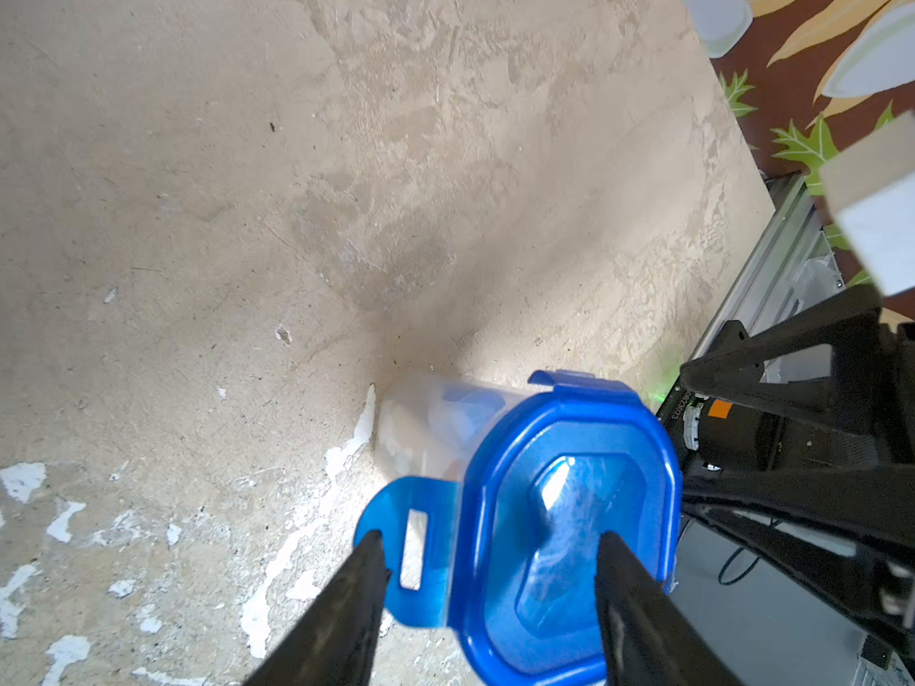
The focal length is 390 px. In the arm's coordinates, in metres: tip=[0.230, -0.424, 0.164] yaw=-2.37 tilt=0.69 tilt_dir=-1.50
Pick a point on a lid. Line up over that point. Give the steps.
Lid: pixel (573, 473)
Spot straight below the gripper: (479, 543)
Offset right in the picture ≈ 0.030 m
Offset up in the picture ≈ 0.014 m
Picture right, in the arm's axes = (cos(yaw), sin(yaw)) = (cos(-2.37), sin(-2.37)) = (-0.717, -0.697)
Picture up, in the arm's axes = (-sin(yaw), cos(yaw)) = (0.697, -0.717)
Move = offset right · picture right + offset up · picture up = 0.030 · (-0.717, -0.697) + 0.014 · (0.697, -0.717) = (-0.012, -0.031) m
New position = tip + move = (0.230, -0.424) + (-0.012, -0.031) = (0.218, -0.455) m
Length of the move = √((-0.012)² + (-0.031)²) = 0.033 m
Lined up to begin with (within 0.02 m)? 0.033 ≥ 0.02, so no
